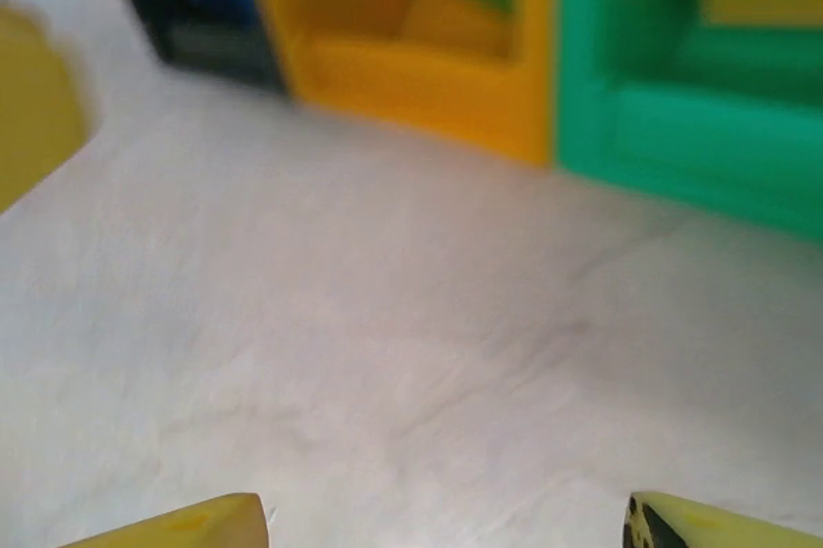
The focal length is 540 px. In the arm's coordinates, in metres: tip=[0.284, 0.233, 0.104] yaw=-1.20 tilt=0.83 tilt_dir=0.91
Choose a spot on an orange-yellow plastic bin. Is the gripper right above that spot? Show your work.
Orange-yellow plastic bin: at (424, 55)
Spot straight below the gripper: (590, 482)
Error right in the image ≈ -0.031 m
Error up in the image ≈ 0.136 m
Image right, in the arm's axes = (cos(yaw), sin(yaw)) = (cos(-1.20), sin(-1.20)) = (0.362, -0.932)
Image up, in the arm's axes = (-sin(yaw), cos(yaw)) = (0.932, 0.362)
Move = error right × image right + error up × image up = -0.031 × (0.362, -0.932) + 0.136 × (0.932, 0.362) = (0.116, 0.078) m
Goal = tip + move = (0.284, 0.233) + (0.116, 0.078) = (0.400, 0.311) m
Distance to move = √(0.116² + 0.078²) = 0.140 m
Lined up (within 0.02 m)? 0.140 ≥ 0.02, so no
